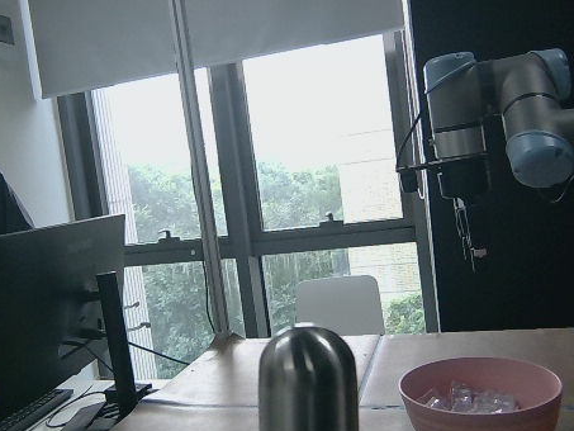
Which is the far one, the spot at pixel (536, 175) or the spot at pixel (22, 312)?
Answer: The spot at pixel (22, 312).
